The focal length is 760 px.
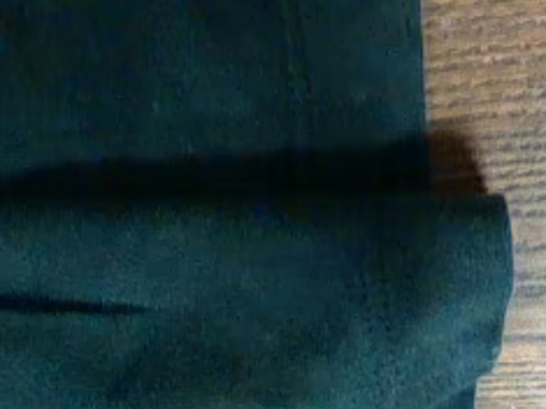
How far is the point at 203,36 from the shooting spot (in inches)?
5.26

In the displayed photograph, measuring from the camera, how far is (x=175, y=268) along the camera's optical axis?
5.69 inches

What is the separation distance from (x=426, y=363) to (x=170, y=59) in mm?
72

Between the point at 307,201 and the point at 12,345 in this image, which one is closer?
the point at 307,201

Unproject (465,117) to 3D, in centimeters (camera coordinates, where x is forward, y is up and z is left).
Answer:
(12.8, 1.5, -3.4)

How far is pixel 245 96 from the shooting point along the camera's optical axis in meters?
0.135

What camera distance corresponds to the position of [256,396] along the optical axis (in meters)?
0.148

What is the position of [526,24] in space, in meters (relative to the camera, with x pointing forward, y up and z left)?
(0.121, 0.030, -0.042)

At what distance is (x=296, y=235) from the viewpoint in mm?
136

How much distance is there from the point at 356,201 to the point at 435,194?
0.047 ft

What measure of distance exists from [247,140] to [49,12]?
0.137ft

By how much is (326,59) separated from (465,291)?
0.047 metres

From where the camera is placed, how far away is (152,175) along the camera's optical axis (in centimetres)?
14.4

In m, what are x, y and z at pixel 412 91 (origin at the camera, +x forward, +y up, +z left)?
(0.128, 0.019, -0.024)

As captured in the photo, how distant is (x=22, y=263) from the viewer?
15.2cm

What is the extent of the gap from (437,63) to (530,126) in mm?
19

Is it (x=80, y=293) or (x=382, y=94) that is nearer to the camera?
(x=382, y=94)

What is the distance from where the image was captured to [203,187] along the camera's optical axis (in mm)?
142

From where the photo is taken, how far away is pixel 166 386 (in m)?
0.153
